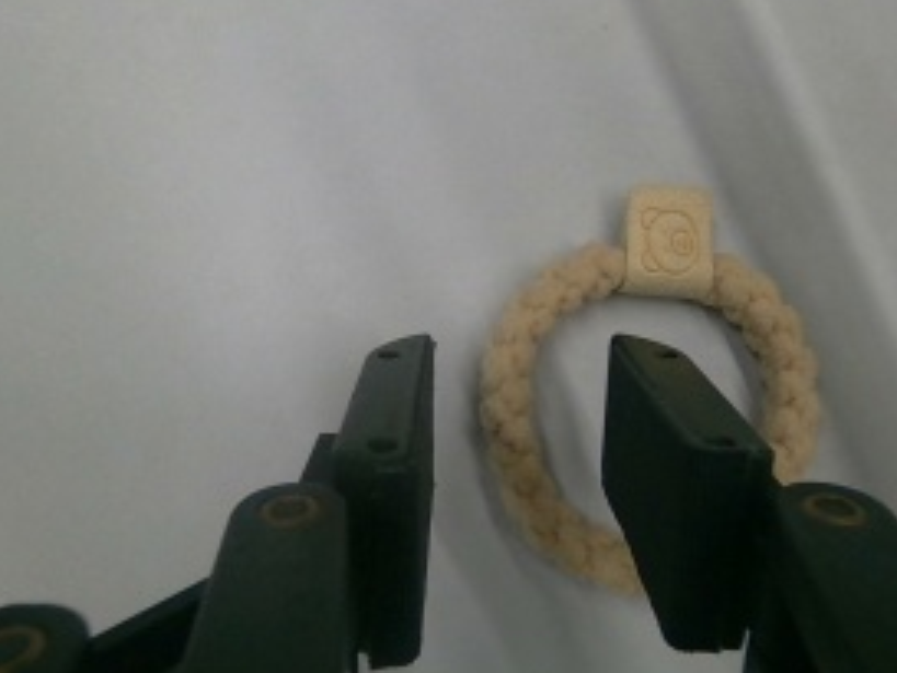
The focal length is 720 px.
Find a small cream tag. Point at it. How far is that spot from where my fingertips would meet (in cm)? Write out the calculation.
Where the fingertips would meet: at (518, 389), depth ≈ 11.2 cm
Small cream tag: at (668, 241), depth ≈ 11.4 cm
Ahead = object depth - fingertip depth = 11.4 - 11.2 = 0.2 cm
Right of the fingertips ≈ 2.4 cm
Down from the fingertips ≈ -2.4 cm
Distance = √(ahead² + right² + down²) = √(0.2² + 2.4² + (-2.4)²) = 3.4 cm
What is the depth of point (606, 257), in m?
0.114
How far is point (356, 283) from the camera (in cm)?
11.8
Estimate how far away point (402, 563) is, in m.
0.072
